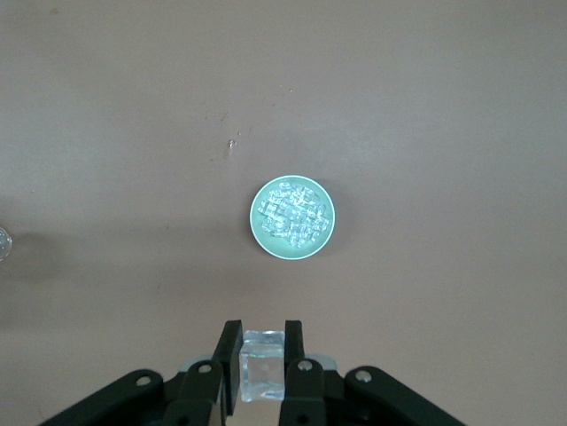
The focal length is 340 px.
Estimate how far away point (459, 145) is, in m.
0.578
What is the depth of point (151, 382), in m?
0.107
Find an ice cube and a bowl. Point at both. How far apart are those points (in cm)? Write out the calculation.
Ice cube: at (263, 366), depth ≈ 14.0 cm
Bowl: at (293, 218), depth ≈ 57.3 cm
Difference in the image plane ≈ 5.9 cm
Depth difference = 57.3 - 14.0 = 43.3 cm
Total distance = sqrt(difference in the image plane^2 + depth difference^2) = sqrt(5.9^2 + 43.3^2) = 43.7 cm
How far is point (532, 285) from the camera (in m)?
0.602
